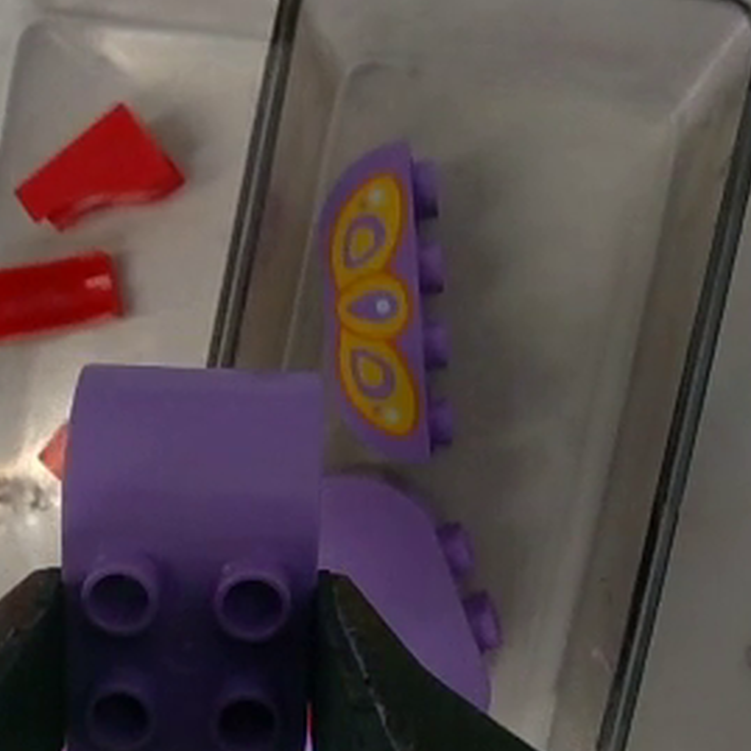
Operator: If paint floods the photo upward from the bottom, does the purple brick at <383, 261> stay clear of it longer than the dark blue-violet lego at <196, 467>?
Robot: yes
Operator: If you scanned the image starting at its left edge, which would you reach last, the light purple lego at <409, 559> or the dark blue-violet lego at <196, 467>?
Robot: the light purple lego
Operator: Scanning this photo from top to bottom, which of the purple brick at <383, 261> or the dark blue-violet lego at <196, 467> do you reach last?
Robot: the dark blue-violet lego
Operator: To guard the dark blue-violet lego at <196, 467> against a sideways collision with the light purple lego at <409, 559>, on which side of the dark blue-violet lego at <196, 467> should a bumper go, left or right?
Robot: right
